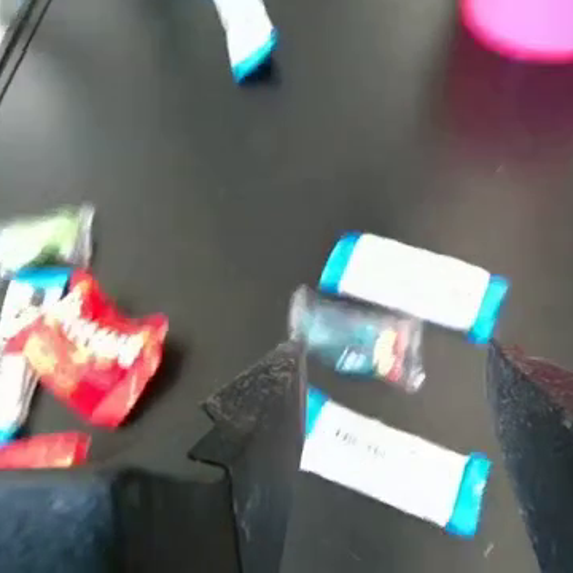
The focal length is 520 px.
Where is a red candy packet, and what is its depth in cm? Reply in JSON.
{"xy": [89, 350], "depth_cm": 24.7}
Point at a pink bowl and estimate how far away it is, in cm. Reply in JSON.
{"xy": [540, 31], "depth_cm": 32.5}
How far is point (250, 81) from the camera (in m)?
0.346
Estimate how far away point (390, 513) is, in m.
0.236
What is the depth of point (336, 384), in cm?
26.1
